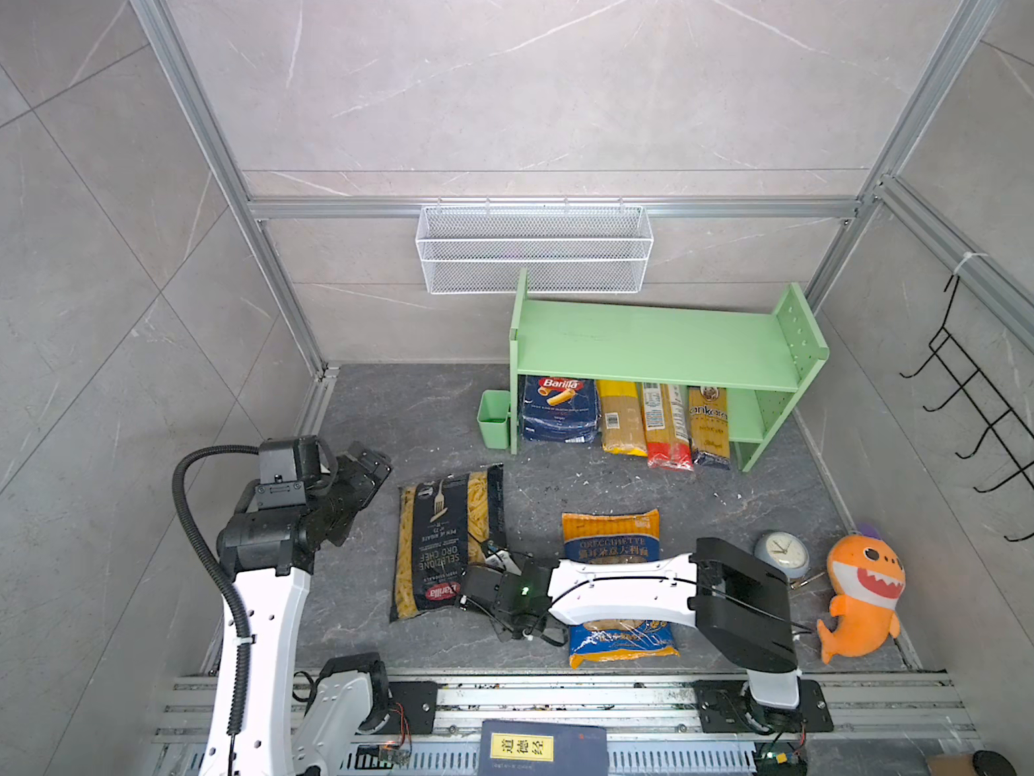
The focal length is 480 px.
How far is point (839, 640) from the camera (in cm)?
77.7
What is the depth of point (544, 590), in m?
0.578
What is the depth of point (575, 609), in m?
0.554
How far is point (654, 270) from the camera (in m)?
1.051
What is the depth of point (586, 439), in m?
0.913
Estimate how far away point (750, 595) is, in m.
0.492
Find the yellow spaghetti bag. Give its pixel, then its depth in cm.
(620, 402), 95.5 cm
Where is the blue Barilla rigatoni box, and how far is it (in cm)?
(562, 409), 90.0 cm
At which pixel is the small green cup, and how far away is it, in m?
(493, 414), 1.090 m
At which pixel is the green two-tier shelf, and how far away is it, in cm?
(743, 352), 92.1 cm
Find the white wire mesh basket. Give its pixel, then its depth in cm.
(568, 254), 90.0 cm
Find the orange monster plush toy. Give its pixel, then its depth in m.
(867, 572), 0.801 m
